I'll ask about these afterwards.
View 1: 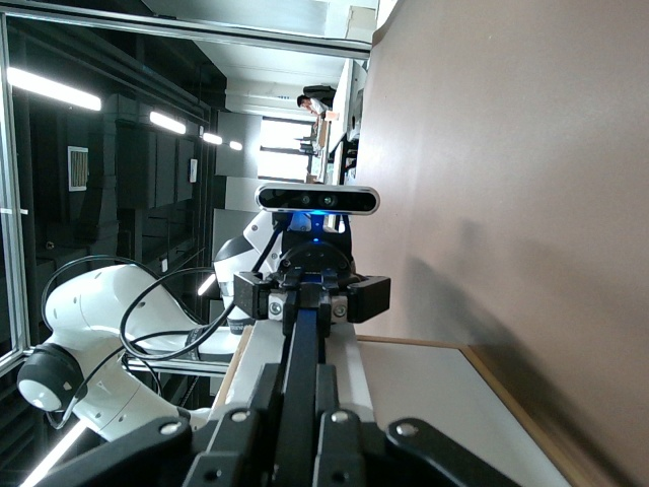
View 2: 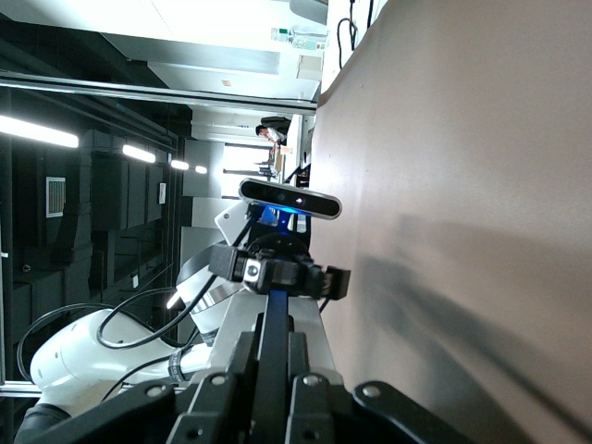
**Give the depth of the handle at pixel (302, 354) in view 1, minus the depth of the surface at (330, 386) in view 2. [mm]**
51

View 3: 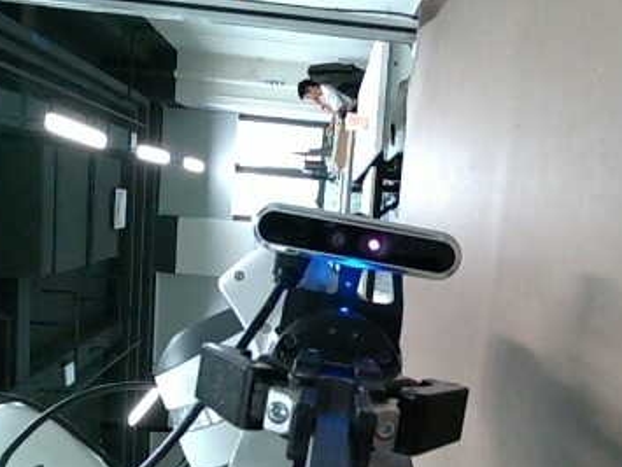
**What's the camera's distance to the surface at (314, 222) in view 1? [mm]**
339

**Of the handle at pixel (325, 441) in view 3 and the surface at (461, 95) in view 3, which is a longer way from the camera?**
surface at (461, 95) in view 3

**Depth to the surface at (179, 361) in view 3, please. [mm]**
491

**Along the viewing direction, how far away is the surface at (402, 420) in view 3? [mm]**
261

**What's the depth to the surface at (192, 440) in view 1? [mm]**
111

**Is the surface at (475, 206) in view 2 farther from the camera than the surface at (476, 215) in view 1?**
No

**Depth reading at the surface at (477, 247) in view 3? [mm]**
676

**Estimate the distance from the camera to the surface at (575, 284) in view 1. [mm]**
232

